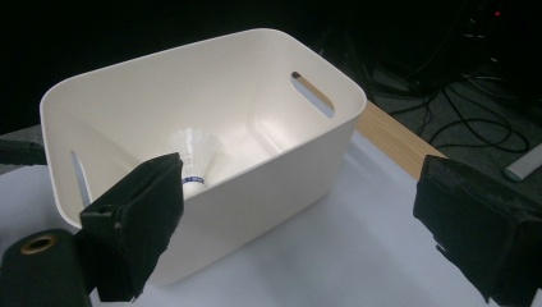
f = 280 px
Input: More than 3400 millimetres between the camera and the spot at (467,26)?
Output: No.
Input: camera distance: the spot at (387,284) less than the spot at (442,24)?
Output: Yes.
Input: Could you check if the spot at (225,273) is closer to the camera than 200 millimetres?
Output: No.
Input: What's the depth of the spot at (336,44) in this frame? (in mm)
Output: 1466 millimetres.
